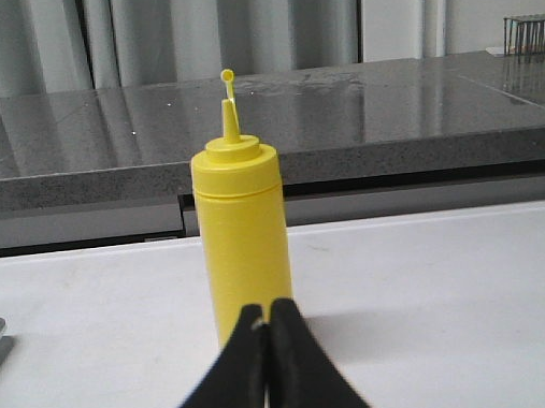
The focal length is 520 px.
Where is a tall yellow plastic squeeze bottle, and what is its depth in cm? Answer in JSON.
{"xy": [235, 172], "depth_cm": 33.3}
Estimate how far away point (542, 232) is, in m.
0.530
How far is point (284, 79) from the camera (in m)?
1.017
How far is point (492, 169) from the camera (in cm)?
61.4
